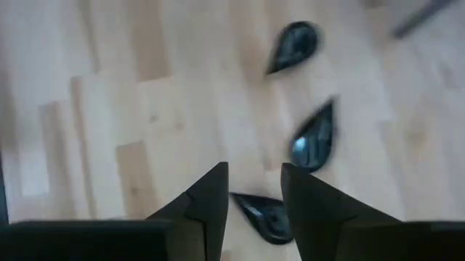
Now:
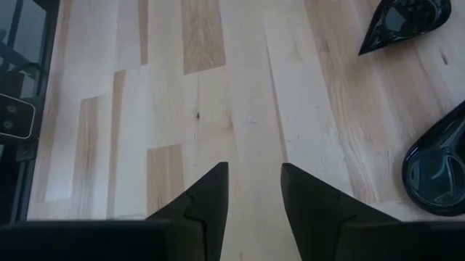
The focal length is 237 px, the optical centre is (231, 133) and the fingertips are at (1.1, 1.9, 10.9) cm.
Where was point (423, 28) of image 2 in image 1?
[303, 57]
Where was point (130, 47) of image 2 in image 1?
[80, 54]
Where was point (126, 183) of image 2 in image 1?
[100, 176]
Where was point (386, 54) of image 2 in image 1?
[281, 74]
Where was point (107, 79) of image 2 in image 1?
[62, 86]
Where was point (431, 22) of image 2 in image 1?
[307, 52]
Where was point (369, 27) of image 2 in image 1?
[272, 53]
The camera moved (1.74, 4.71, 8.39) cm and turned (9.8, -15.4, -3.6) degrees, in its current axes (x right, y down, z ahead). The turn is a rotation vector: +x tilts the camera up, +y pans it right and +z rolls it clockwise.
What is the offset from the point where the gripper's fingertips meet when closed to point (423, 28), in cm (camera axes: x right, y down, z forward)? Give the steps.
In image 1: (303, 57)
Lens distortion: small
Without the rotation = (303, 57) rotated by (-9.8, 15.4, 3.6) degrees = (380, 100)
Shift in y = 100 − 28 = 72 px
Pixels from centre = 100 − 133 = -33 px
Depth = (focal length × move down − pixels from centre × move ahead) / shift = (237 × 4.71 − (-33) × 8.39) / 72 = (1116.27 − (-276.87)) / 72 = 1393.14 / 72 = 19.3 cm
Right of the camera ≈ 15.9 cm
Down from the camera ≈ -8.7 cm
From the fingertips = (right, down, depth) − fingertips = (15.9, -8.7, 19.3) − (1.1, 1.9, 10.9) = (14.8, -10.6, 8.4) cm
Would closing now pinch that exact spot? no
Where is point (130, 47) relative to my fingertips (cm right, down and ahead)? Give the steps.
In image 1: (80, 54)
Lens distortion: small
Without the rotation = (80, 54) rotated by (-9.8, 15.4, 3.6) degrees = (165, 97)
Shift in y = 97 − 47 = 50 px
Pixels from centre = 97 − 133 = -36 px
Depth = (focal length × move down − pixels from centre × move ahead) / shift = (237 × 4.71 − (-36) × 8.39) / 50 = (1116.27 − (-302.04)) / 50 = 1418.31 / 50 = 28.4 cm
Right of the camera ≈ -12.3 cm
Down from the camera ≈ -10.4 cm
From the fingertips = (right, down, depth) − fingertips = (-12.3, -10.4, 28.4) − (1.1, 1.9, 10.9) = (-13.4, -12.3, 17.5) cm
Would closing now pinch that exact spot? no
